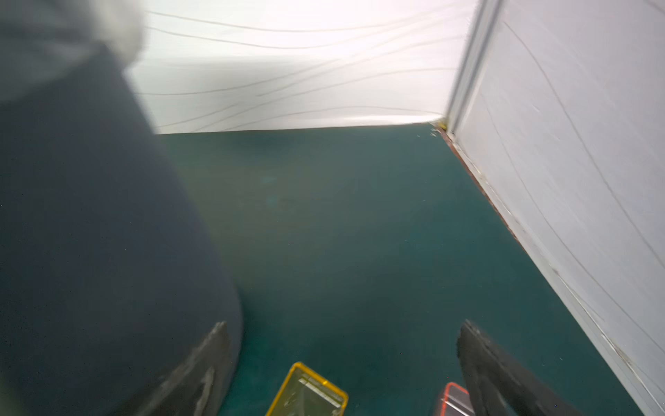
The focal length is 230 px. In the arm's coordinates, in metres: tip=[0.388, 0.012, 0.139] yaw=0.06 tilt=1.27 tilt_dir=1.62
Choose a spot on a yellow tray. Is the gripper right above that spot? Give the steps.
Yellow tray: pixel (309, 392)
Going straight down, the gripper lands at: (339, 391)
Offset right in the image ≈ -0.022 m
Offset up in the image ≈ -0.001 m
Image right, in the arm's axes = (cos(yaw), sin(yaw)) = (cos(0.06), sin(0.06)) = (0.998, 0.060)
Image up, in the arm's axes = (-sin(yaw), cos(yaw)) = (-0.060, 0.998)
Move = offset right · image right + offset up · image up = -0.022 · (0.998, 0.060) + (-0.001) · (-0.060, 0.998) = (-0.022, -0.002) m
Target = tip + move = (0.388, 0.012) + (-0.022, -0.002) = (0.366, 0.010) m
Length of the move = √((-0.022)² + (-0.002)²) = 0.022 m
Lined up (within 0.02 m)? 0.022 ≥ 0.02, so no
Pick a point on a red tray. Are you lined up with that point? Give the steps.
Red tray: pixel (451, 395)
Going straight down, the gripper lands at: (339, 391)
Offset right in the image ≈ 0.085 m
Offset up in the image ≈ 0.000 m
Image right, in the arm's axes = (cos(yaw), sin(yaw)) = (cos(0.06), sin(0.06)) = (0.998, 0.060)
Image up, in the arm's axes = (-sin(yaw), cos(yaw)) = (-0.060, 0.998)
Move = offset right · image right + offset up · image up = 0.085 · (0.998, 0.060) + 0.000 · (-0.060, 0.998) = (0.085, 0.005) m
Target = tip + move = (0.388, 0.012) + (0.085, 0.005) = (0.473, 0.017) m
Length of the move = √(0.085² + 0.005²) = 0.085 m
Lined up (within 0.02 m)? 0.085 ≥ 0.02, so no
